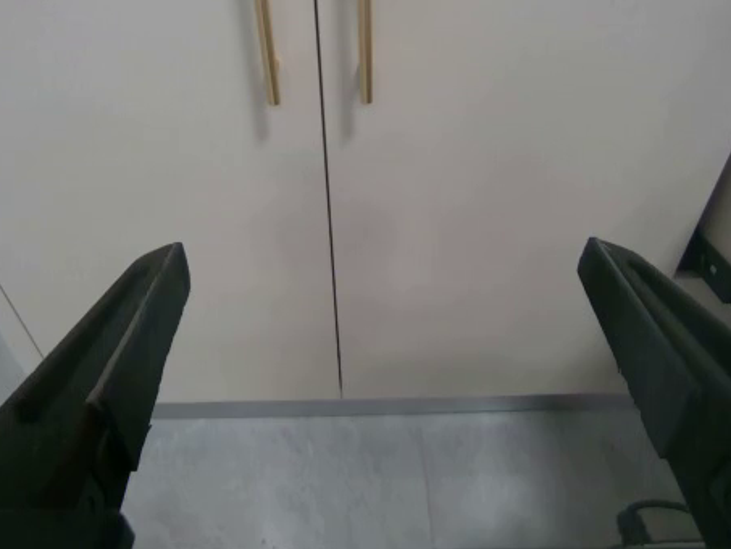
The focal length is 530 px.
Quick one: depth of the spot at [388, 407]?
The spot at [388, 407] lies at roughly 865 mm from the camera.
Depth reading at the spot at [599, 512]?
The camera is separated from the spot at [599, 512] by 771 mm.
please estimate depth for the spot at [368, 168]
The spot at [368, 168] is at a depth of 545 mm.
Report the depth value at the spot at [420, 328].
The distance from the camera to the spot at [420, 328] is 703 mm.
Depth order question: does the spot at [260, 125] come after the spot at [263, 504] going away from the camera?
No.
